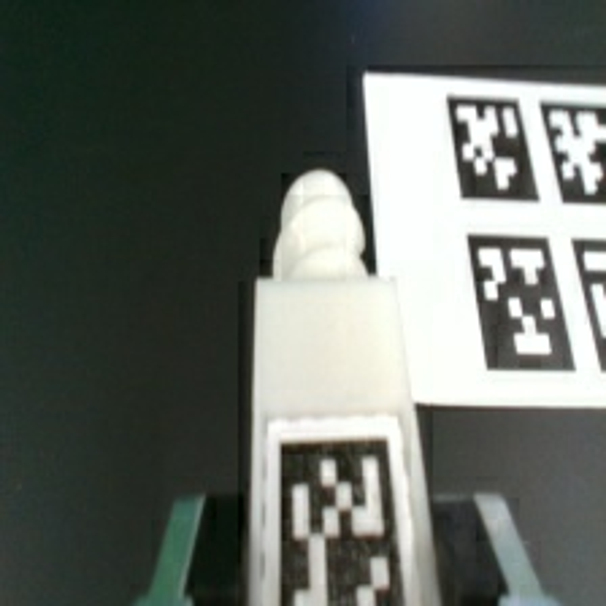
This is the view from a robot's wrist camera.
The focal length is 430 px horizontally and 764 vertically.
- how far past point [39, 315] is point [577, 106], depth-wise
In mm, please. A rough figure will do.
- The gap is 65 mm.
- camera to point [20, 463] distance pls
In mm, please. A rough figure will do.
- Around 191 mm.
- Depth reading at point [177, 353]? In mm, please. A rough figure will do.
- About 212 mm.
